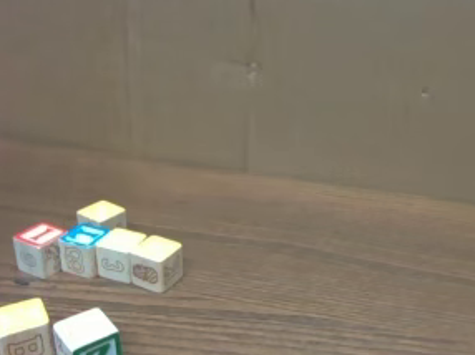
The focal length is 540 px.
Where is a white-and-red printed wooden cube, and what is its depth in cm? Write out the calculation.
Pixel: (37, 248)
Edge pixels: (35, 275), (40, 222)
Span in pixels = √((40 - 35)² + (275 - 222)²) = 53 px
Actual span ≈ 4.2 cm
Depth = focal length × actual span / span in pixels = 540 × 4.2 / 53 = 42.8 cm
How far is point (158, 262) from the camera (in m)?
0.409
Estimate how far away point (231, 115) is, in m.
0.625
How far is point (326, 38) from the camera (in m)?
0.574
